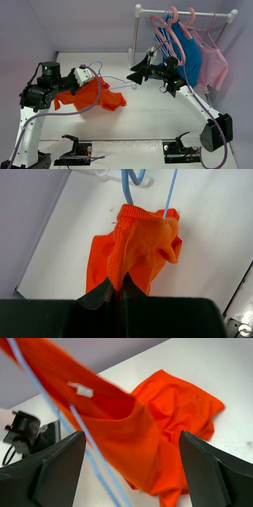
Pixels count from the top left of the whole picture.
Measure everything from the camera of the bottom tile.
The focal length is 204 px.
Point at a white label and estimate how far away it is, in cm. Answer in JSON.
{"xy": [80, 390], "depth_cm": 25.4}
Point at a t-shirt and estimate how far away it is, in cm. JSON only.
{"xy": [174, 412], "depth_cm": 52.3}
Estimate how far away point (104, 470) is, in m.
0.499
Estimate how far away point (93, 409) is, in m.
0.273
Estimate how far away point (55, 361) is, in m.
0.230
